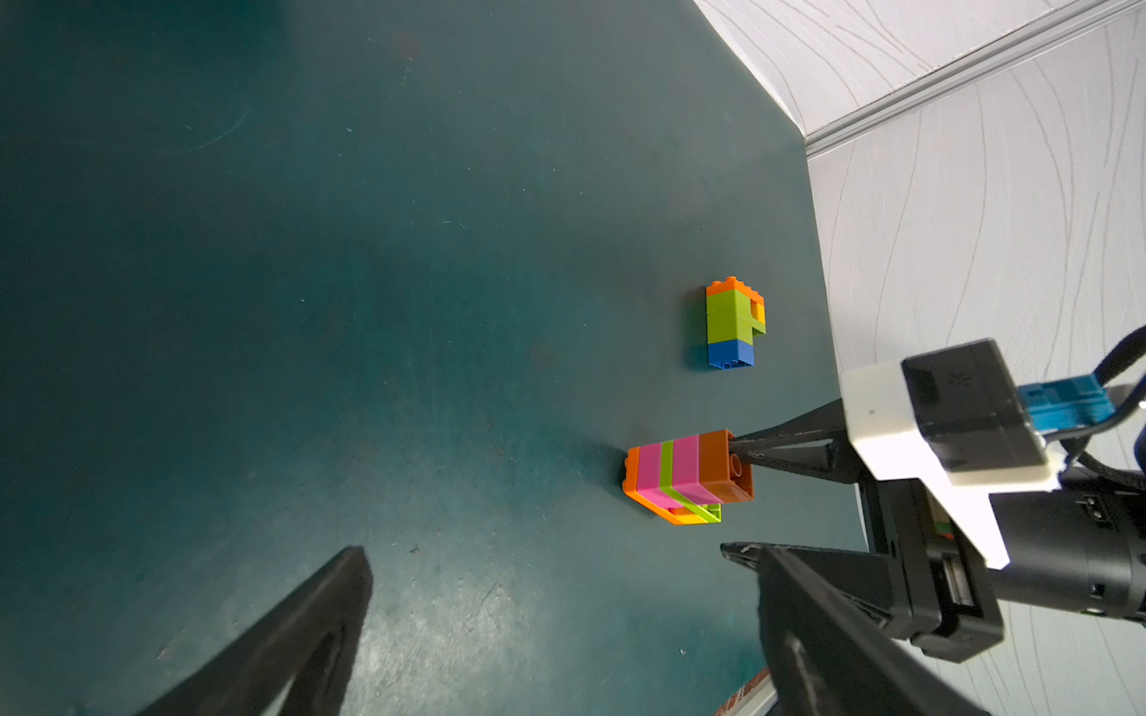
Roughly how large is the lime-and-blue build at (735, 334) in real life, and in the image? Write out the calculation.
True size ≈ 8.1 cm
Endpoints: (734, 276), (737, 366)
Apparent size = √((737 − 734)² + (366 − 276)²) = 90 px
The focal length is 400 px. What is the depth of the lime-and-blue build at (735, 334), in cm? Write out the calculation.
Depth = focal length × true size ÷ apparent size = 400 × 8.1 ÷ 90 = 36.0 cm
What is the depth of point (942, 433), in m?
0.125
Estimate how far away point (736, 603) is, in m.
0.361
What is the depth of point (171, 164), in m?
0.150
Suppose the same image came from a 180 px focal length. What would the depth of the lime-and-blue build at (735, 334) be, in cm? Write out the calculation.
Depth = focal length × true size ÷ apparent size = 180 × 8.1 ÷ 90 = 16.2 cm
